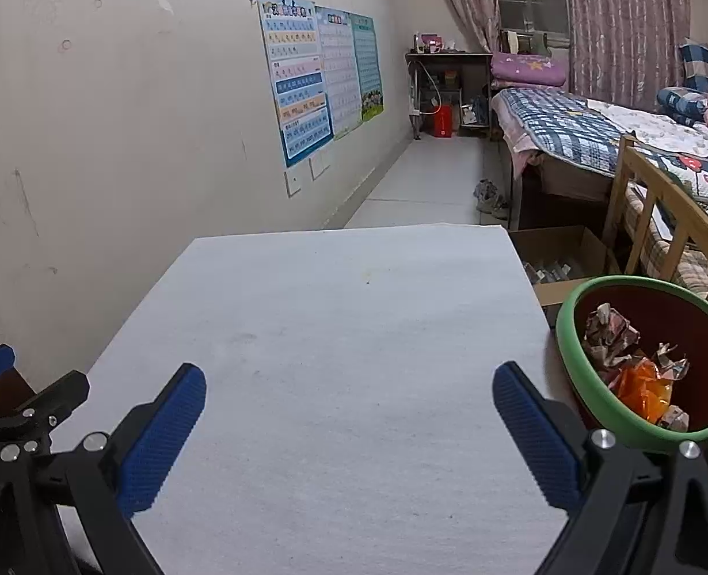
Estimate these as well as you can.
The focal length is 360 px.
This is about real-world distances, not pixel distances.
What distance is there between the point at 411,380 and the point at 161,17? 825 millimetres
Along the viewing direction, how far away is the point at 161,17? 507 millimetres
I'm wondering how far the point at 528,333 is from the point at 246,476. 300 millimetres
So how much further back is the point at 246,476 than the point at 426,530, then? 47 millimetres
